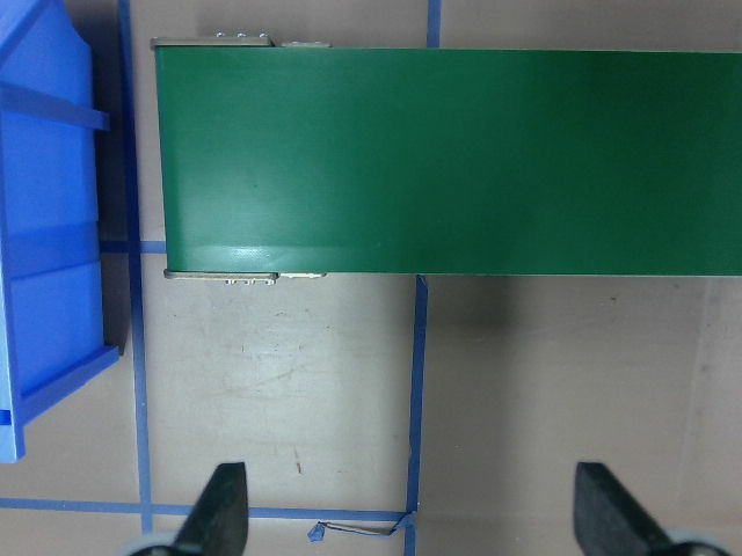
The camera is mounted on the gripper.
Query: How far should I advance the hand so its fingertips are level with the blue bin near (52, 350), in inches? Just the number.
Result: 8.5
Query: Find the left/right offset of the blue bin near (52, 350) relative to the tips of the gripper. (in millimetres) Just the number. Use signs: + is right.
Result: -241
